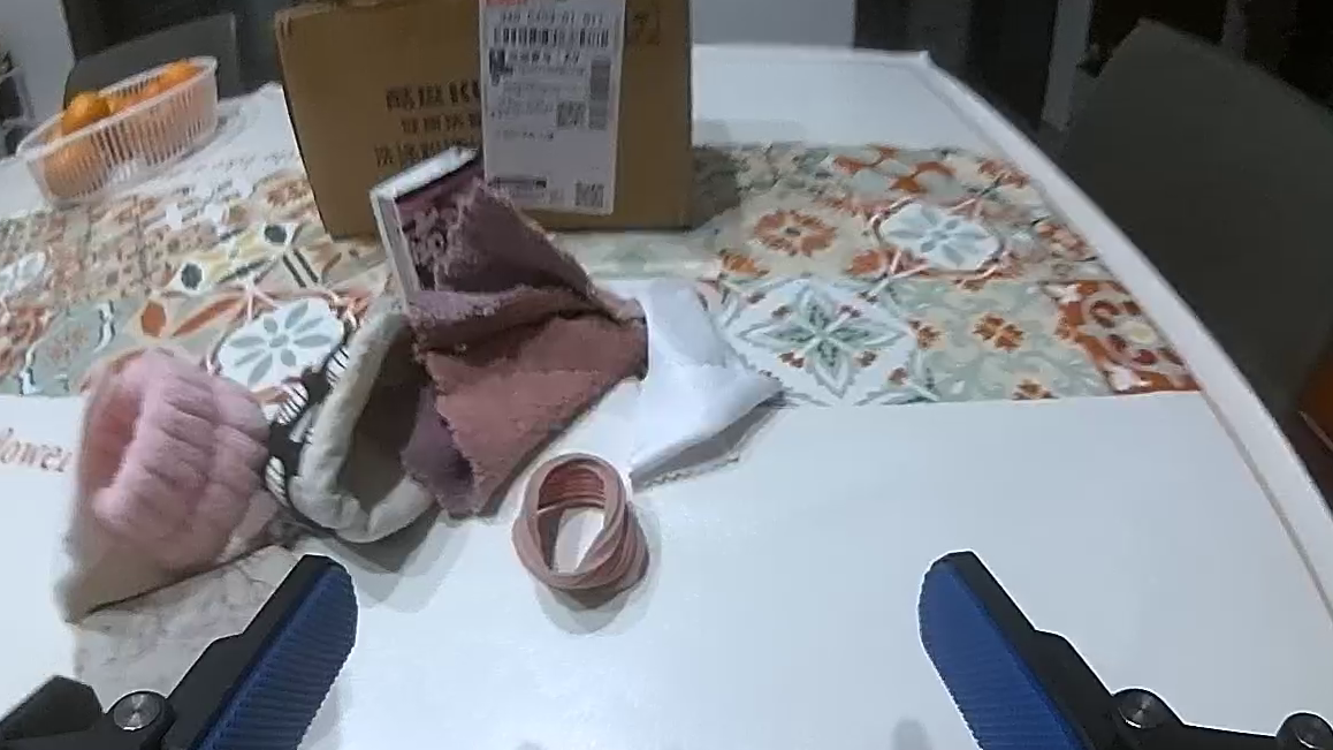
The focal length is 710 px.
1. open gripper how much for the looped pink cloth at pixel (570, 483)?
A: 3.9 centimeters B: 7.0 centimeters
A
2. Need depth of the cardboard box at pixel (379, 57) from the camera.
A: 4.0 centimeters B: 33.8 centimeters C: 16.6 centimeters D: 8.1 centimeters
B
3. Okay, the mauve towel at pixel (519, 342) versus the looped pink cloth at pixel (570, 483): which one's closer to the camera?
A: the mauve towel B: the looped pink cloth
B
